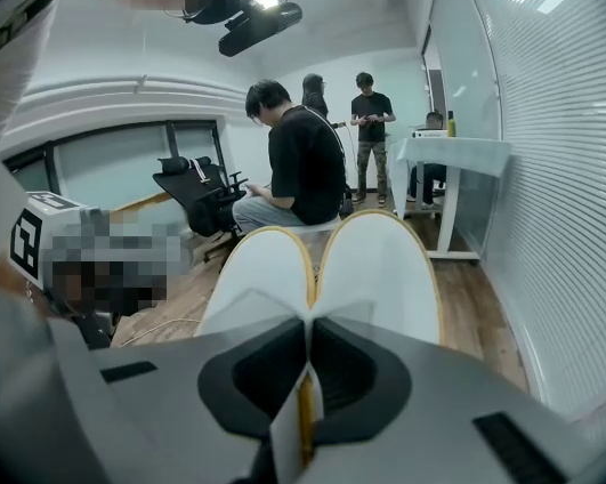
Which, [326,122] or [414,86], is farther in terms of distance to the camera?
[414,86]

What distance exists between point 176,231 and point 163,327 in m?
1.93

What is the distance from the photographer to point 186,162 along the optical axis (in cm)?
141.7

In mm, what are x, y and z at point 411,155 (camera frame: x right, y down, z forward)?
(525, -414, 689)

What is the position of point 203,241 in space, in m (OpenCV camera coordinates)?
(-1.256, 0.004, 2.024)

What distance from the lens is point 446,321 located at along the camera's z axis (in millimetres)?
632

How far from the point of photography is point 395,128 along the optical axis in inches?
82.85

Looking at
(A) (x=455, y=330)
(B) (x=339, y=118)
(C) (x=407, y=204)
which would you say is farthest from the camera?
(B) (x=339, y=118)

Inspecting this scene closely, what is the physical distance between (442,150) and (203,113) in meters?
3.08

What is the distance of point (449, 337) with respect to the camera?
0.56 metres

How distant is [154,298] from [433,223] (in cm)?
262.7

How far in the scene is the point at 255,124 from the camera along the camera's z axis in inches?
116.54

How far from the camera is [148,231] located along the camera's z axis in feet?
6.45

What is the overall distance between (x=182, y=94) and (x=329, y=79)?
7.487ft

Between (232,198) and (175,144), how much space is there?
131.5 cm

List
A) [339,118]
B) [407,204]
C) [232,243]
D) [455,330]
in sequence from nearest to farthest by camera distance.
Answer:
[455,330]
[232,243]
[407,204]
[339,118]

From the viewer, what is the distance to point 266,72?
2.50 metres

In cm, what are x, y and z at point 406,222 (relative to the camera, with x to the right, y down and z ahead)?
(107.8, -19.8, 161.2)

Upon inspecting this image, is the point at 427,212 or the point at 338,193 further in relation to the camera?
the point at 427,212

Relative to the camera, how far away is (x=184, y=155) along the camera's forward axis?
2.21 meters

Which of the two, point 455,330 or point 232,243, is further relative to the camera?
point 232,243

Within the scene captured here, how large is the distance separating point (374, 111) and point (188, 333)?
2.76 meters

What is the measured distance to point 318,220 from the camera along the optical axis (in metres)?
0.79
